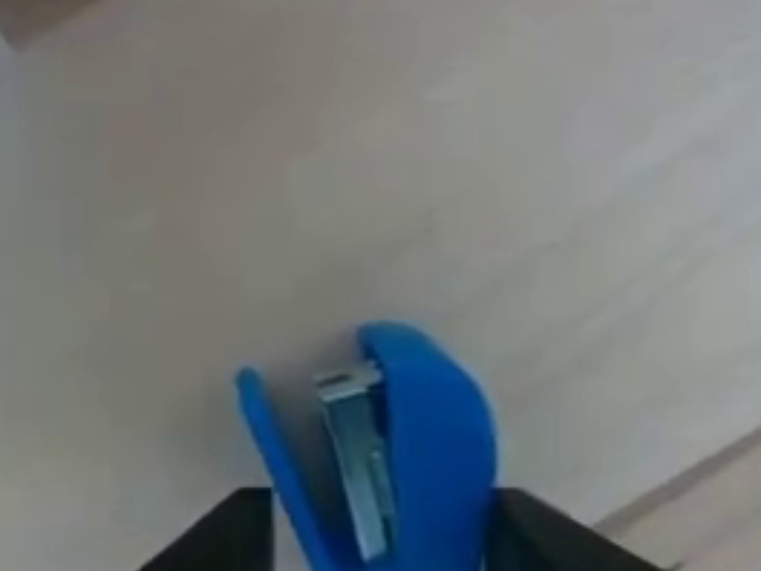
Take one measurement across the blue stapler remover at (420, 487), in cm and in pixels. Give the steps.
Real size ≈ 2.4 cm
Edge pixels: (301, 538), (495, 456)
Apparent size = √((495 - 301)² + (538 - 456)²) = 211 px
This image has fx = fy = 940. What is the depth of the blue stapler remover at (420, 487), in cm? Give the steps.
Distance = focal length · real size / apparent size = 940 · 2.4 / 211 = 10.7 cm
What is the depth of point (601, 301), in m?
0.116
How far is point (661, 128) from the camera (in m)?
0.112
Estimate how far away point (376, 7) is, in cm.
10.3
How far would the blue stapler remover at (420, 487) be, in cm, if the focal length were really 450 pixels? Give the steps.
Distance = focal length · real size / apparent size = 450 · 2.4 / 211 = 5.1 cm
